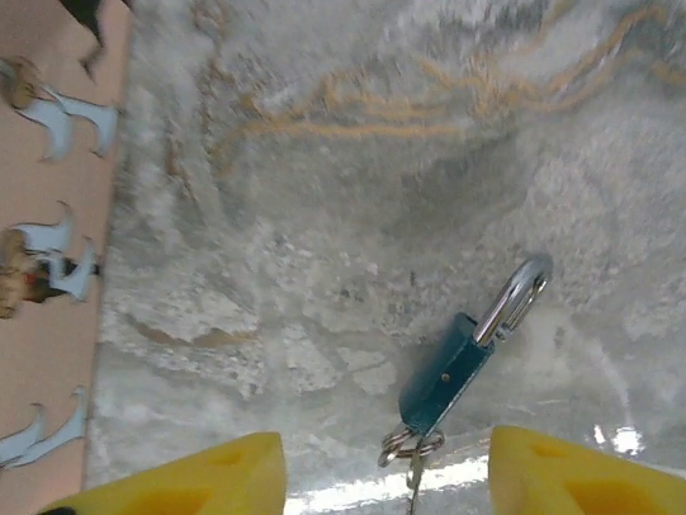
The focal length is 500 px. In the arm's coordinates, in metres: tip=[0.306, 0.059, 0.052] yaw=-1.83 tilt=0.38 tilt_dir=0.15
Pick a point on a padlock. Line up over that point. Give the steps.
Padlock: at (446, 371)
Where the gripper would land: (406, 398)
Offset right in the image: about 0.010 m
Offset up in the image: about 0.008 m
Image right, in the arm's axes = (cos(yaw), sin(yaw)) = (cos(-1.83), sin(-1.83)) = (-0.256, -0.967)
Image up, in the arm's axes = (-sin(yaw), cos(yaw)) = (0.967, -0.256)
Move = offset right * image right + offset up * image up = 0.010 * (-0.256, -0.967) + 0.008 * (0.967, -0.256) = (0.005, -0.012) m
Goal = tip + move = (0.306, 0.059) + (0.005, -0.012) = (0.311, 0.047) m
Length of the move = sqrt(0.005^2 + (-0.012)^2) = 0.013 m
Already lined up (within 0.02 m)? 0.013 < 0.02, so yes
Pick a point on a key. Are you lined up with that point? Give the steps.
Key: at (412, 485)
Where the gripper would land: (406, 398)
Offset right in the image: about -0.001 m
Offset up in the image: about -0.029 m
Image right, in the arm's axes = (cos(yaw), sin(yaw)) = (cos(-1.83), sin(-1.83)) = (-0.256, -0.967)
Image up, in the arm's axes = (-sin(yaw), cos(yaw)) = (0.967, -0.256)
Move = offset right * image right + offset up * image up = -0.001 * (-0.256, -0.967) + (-0.029) * (0.967, -0.256) = (-0.028, 0.008) m
Goal = tip + move = (0.306, 0.059) + (-0.028, 0.008) = (0.278, 0.067) m
Length of the move = sqrt((-0.028)^2 + 0.008^2) = 0.029 m
Lined up (within 0.02 m)? 0.029 >= 0.02, so no
